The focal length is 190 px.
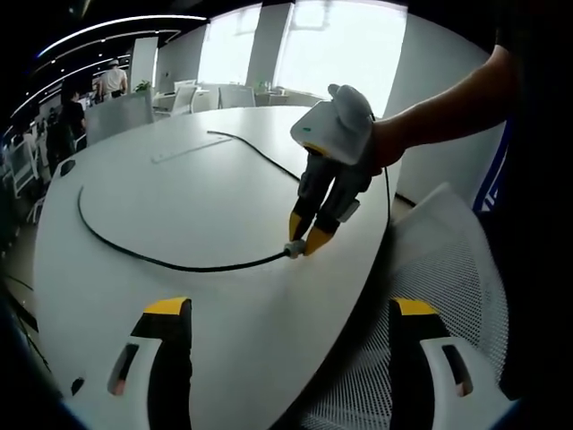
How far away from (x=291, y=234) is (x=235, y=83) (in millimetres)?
4033

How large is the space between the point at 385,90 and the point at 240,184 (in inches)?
94.06

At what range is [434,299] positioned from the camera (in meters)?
0.179

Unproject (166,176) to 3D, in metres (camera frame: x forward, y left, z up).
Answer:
(0.380, 0.296, 0.097)

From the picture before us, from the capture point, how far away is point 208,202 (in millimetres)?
338

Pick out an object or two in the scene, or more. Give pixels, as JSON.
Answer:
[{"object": "cable gland", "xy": [291, 252]}]

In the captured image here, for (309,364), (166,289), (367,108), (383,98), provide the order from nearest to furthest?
(367,108)
(309,364)
(166,289)
(383,98)

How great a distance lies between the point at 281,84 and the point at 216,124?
2.505 m

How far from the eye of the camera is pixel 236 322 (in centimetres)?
18.9

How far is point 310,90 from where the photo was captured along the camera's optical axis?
7.734 ft

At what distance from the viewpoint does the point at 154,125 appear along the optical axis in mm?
716

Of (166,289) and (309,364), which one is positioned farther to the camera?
(166,289)

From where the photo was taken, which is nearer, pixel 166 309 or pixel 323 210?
pixel 166 309

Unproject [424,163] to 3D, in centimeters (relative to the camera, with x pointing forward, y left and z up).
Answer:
(181.8, -164.5, 65.3)

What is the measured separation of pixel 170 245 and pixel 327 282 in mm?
242

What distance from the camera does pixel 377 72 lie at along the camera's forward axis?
1667 mm

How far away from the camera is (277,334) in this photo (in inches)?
7.36

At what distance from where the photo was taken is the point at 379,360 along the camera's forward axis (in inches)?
6.02
